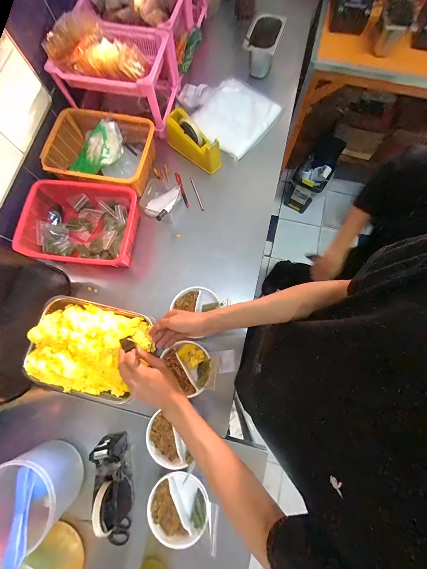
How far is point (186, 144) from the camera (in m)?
0.697
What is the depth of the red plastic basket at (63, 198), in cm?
66.6
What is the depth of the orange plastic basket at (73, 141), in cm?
69.8
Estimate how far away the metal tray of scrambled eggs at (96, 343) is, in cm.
55.4
